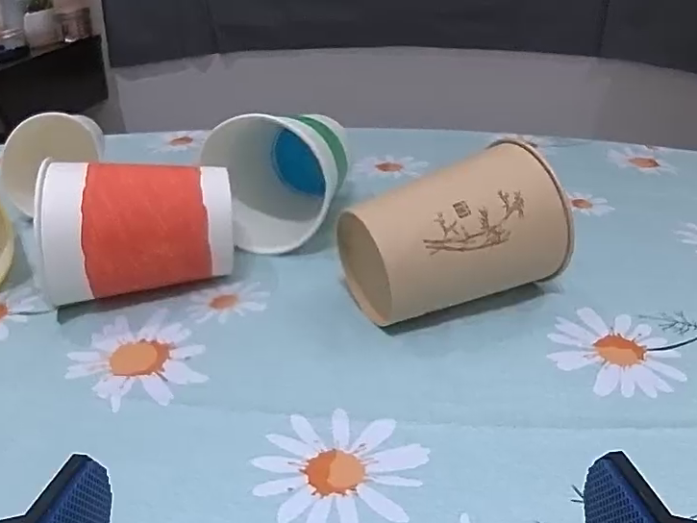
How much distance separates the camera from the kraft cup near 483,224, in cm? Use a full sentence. From where the picture was taken, the kraft cup near 483,224 is about 23.1 centimeters away.
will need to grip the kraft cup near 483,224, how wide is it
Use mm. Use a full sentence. The kraft cup near 483,224 is approximately 56 millimeters in width.
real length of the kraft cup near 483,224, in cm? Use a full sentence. From one end to the other, the kraft cup near 483,224 is roughly 10.1 centimeters.
